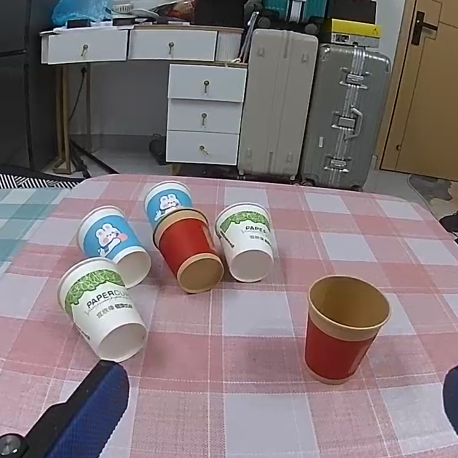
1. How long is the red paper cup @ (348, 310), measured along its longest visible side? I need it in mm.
98 millimetres
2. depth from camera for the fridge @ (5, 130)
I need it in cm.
146 centimetres
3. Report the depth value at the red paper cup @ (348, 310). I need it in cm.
36 centimetres
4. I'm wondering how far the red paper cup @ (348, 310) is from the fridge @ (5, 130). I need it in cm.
196 centimetres
